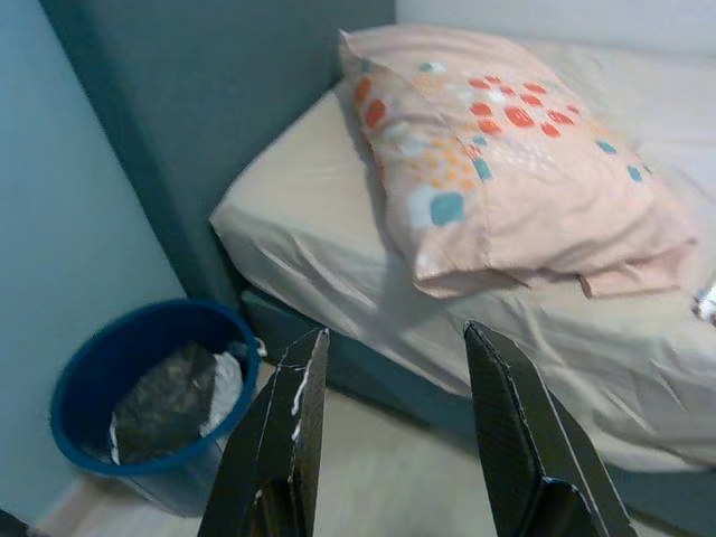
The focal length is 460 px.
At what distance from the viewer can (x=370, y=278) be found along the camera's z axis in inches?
24.99

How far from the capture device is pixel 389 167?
2.111ft

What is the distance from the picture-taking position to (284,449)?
7.3cm

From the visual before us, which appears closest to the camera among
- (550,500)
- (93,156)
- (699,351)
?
(550,500)

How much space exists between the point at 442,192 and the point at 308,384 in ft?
1.559

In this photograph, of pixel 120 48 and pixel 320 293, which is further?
pixel 320 293

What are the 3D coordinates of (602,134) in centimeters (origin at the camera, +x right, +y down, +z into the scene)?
(31.8, -17.5, 60.3)

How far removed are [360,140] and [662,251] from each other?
0.511 meters

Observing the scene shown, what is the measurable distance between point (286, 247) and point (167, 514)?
559mm

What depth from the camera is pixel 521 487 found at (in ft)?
0.238

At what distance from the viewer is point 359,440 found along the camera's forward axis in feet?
2.956

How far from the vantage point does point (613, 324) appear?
0.522m

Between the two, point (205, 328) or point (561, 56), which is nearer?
point (205, 328)

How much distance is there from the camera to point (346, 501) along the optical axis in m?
0.824

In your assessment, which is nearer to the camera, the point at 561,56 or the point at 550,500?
the point at 550,500

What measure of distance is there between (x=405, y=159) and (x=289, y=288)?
282 mm

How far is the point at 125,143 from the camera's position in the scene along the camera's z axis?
2.128 ft

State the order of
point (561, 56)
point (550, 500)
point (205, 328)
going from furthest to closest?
point (561, 56) > point (205, 328) > point (550, 500)

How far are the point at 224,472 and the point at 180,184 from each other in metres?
0.690

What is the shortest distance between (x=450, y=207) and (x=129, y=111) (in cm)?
43.6

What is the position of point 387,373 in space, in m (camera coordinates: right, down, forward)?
(0.042, 0.176, 0.763)

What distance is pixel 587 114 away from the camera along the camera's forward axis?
647 millimetres

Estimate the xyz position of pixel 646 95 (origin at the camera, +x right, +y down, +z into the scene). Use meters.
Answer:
(0.558, -0.338, 0.896)
